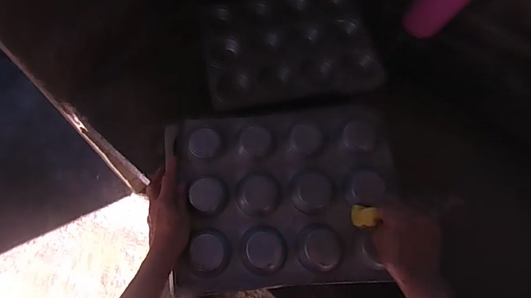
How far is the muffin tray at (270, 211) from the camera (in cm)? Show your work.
Edges: (180, 178), (396, 178)
Actual span ≈ 31.1 cm
Span in pixels = 396 − 180 = 216 px
Focal length ≈ 350 px
Distance = focal length × actual span ÷ span in pixels = 350 × 31.1 ÷ 216 = 50.4 cm
